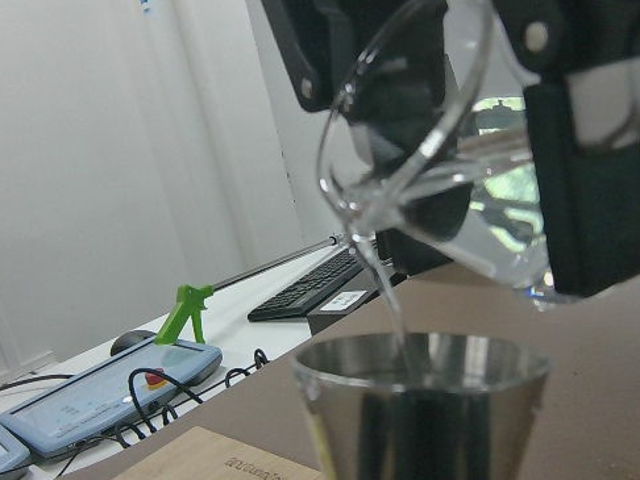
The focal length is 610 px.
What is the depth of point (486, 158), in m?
0.133
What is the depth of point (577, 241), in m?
0.122
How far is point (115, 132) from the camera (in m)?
2.636
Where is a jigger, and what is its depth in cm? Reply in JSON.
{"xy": [420, 425], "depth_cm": 12.6}
